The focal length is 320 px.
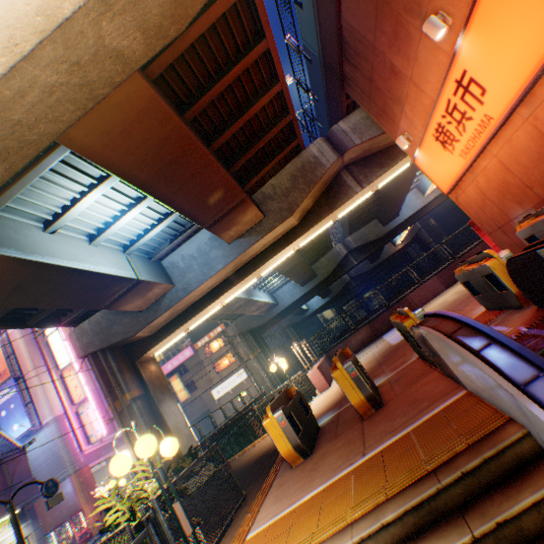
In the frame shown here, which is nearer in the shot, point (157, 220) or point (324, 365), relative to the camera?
point (157, 220)

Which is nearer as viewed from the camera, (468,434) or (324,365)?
(468,434)

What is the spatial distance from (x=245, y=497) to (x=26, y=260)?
7866mm

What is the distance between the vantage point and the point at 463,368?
362cm

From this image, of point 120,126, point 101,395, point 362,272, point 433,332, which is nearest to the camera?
point 433,332

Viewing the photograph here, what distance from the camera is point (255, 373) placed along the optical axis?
48.2m

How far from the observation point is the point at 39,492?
69.8 feet

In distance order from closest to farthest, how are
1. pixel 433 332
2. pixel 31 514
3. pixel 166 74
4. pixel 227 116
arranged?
pixel 433 332, pixel 166 74, pixel 227 116, pixel 31 514

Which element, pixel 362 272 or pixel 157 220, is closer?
pixel 157 220

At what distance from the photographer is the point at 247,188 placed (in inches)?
559

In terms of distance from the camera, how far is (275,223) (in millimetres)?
14343

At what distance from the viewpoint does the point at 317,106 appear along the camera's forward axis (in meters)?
16.0

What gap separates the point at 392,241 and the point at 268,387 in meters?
33.5

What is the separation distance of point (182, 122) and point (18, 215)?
18.3 ft

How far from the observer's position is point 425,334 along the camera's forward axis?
442cm

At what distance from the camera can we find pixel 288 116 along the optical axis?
39.3 feet

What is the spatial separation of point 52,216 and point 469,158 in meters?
12.0

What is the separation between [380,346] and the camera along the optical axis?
1382 centimetres

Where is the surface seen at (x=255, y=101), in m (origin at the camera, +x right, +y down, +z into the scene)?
(-0.55, -5.87, 10.52)

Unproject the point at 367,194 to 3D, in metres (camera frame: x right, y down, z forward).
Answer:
(4.89, -4.00, 15.93)

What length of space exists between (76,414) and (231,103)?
29116 millimetres

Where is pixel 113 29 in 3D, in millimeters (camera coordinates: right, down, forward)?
(-2268, -3495, 4399)

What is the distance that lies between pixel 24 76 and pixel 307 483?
7347mm
